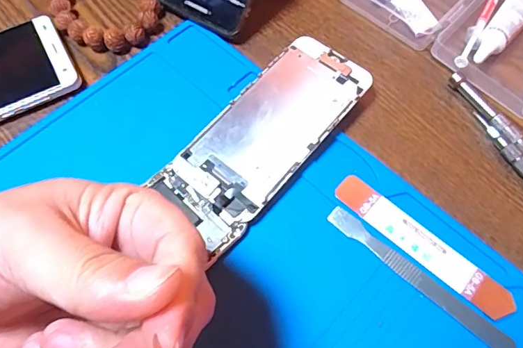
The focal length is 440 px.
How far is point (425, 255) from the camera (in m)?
0.256
